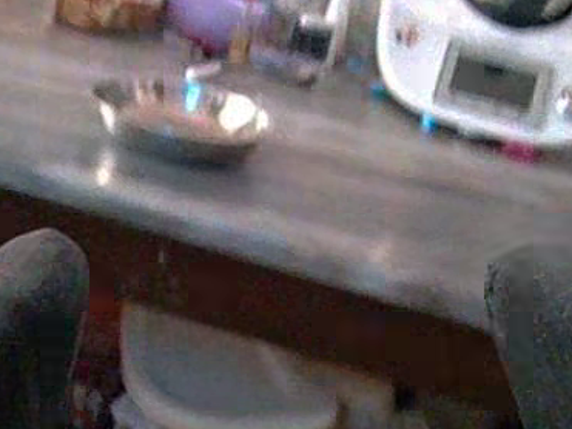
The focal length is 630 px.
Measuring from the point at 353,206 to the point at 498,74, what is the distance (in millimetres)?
377

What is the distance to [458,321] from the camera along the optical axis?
34.6 centimetres

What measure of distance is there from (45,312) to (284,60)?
0.734m

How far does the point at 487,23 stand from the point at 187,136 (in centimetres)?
46.1

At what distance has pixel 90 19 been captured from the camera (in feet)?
2.394

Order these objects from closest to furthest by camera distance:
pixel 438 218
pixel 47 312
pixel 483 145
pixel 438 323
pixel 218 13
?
pixel 47 312
pixel 438 323
pixel 438 218
pixel 483 145
pixel 218 13

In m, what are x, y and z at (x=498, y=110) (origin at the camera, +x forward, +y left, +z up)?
(0.695, -0.230, 0.113)

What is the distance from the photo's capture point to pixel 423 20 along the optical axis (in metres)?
0.723

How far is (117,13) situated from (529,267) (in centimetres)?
73.0

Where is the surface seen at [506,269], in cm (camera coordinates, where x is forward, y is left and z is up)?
(9.8, -3.4, -0.8)

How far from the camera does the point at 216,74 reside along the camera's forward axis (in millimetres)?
685

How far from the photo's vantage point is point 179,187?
0.373 m

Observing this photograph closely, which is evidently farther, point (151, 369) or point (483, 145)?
point (151, 369)

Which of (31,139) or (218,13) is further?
(218,13)

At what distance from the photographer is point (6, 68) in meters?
0.517

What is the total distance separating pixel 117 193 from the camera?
1.138 ft

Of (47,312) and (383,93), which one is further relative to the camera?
(383,93)

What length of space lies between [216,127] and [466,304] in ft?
0.792

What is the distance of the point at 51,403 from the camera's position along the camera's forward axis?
0.262 feet

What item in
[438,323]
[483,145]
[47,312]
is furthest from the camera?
[483,145]

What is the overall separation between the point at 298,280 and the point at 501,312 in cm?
25.5

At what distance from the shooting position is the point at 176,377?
0.809m

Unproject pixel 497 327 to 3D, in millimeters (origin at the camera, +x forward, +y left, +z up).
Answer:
(100, -33, -18)
